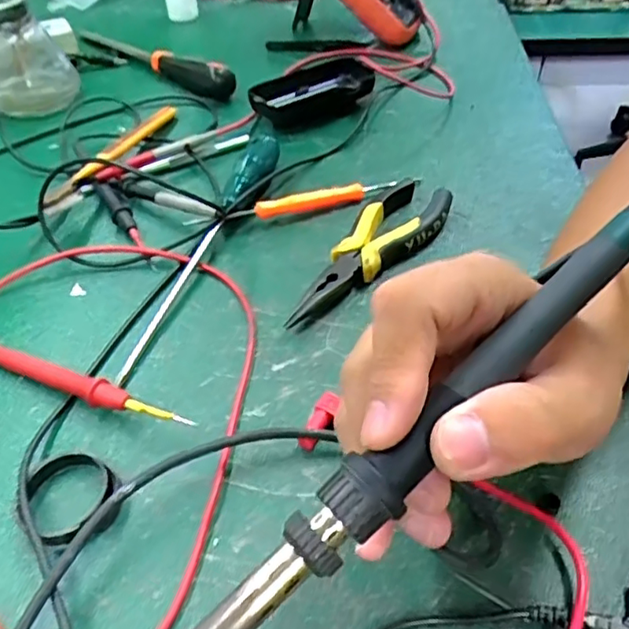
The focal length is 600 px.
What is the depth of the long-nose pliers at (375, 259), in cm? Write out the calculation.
Edges: (286, 321), (448, 212)
Physical span across the line of sight ≈ 12.3 cm
Span in pixels = √((448 − 286)² + (321 − 212)²) = 195 px
Depth = focal length × physical span / span in pixels = 600 × 12.3 / 195 = 37.8 cm
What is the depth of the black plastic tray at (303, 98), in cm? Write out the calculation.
Edges: (253, 111), (374, 73)
Physical span across the line of sight ≈ 11.0 cm
Span in pixels = √((374 − 253)² + (111 − 73)²) = 127 px
Depth = focal length × physical span / span in pixels = 600 × 11.0 / 127 = 52.0 cm
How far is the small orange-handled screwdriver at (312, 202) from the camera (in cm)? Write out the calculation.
Edges: (228, 215), (395, 185)
Physical span across the line of sight ≈ 11.9 cm
Span in pixels = √((395 − 228)² + (215 − 185)²) = 170 px
Depth = focal length × physical span / span in pixels = 600 × 11.9 / 170 = 42.0 cm
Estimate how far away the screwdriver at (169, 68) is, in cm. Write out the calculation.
Edges: (80, 38), (235, 77)
Physical span across the line of sight ≈ 15.8 cm
Span in pixels = √((235 − 80)² + (77 − 38)²) = 160 px
Depth = focal length × physical span / span in pixels = 600 × 15.8 / 160 = 59.2 cm
